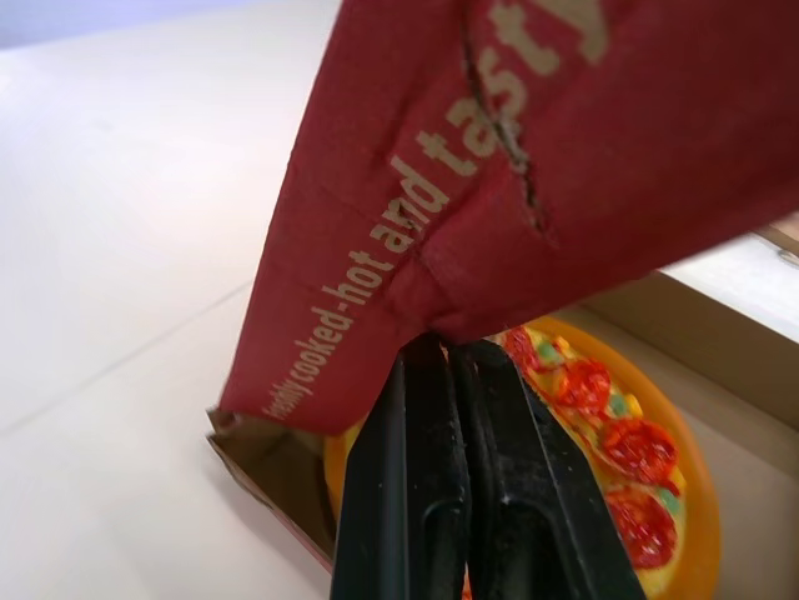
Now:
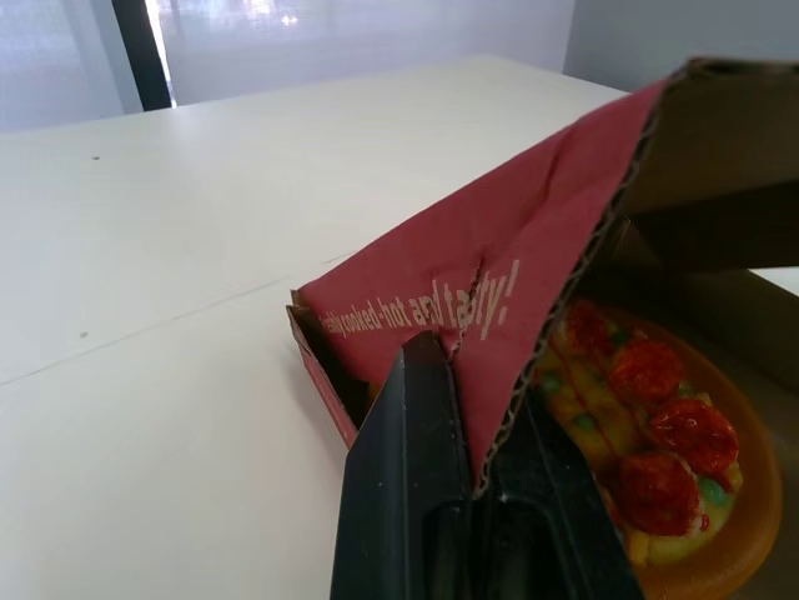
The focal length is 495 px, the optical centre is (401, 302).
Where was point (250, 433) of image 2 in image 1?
[176, 582]
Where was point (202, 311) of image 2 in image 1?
[75, 400]
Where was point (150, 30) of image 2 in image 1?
out of view
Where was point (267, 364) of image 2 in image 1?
[179, 472]
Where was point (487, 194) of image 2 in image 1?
on the gripper
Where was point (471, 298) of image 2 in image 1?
moved
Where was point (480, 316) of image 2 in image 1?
moved
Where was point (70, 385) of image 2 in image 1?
out of view
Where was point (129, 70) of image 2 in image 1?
out of view
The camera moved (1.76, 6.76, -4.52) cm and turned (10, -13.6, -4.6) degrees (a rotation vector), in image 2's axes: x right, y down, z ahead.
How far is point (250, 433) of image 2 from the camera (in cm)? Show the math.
Same point in image 1: (176, 582)
Lens distortion: small
With the camera's turn undone = (176, 582) rotated by (-10, 13.6, 4.6) degrees = (264, 663)
Parallax in y = 663 - 433 = 230 px
Pixels from centre = 663 - 302 = 361 px
Depth = (focal length * move down - pixels from centre * move ahead) / parallax = (495 * 6.76 - 361 * (-4.52)) / 230 = (3346.2 - (-1631.72)) / 230 = 4977.92 / 230 = 21.6 cm
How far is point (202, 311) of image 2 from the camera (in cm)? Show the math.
Same point in image 1: (75, 400)
Lens distortion: small
With the camera's turn undone = (75, 400) rotated by (-10, 13.6, 4.6) degrees = (204, 456)
Parallax in y = 456 - 311 = 145 px
Pixels from centre = 456 - 302 = 154 px
Depth = (focal length * move down - pixels from centre * move ahead) / parallax = (495 * 6.76 - 154 * (-4.52)) / 145 = (3346.2 - (-696.08)) / 145 = 4042.28 / 145 = 27.9 cm
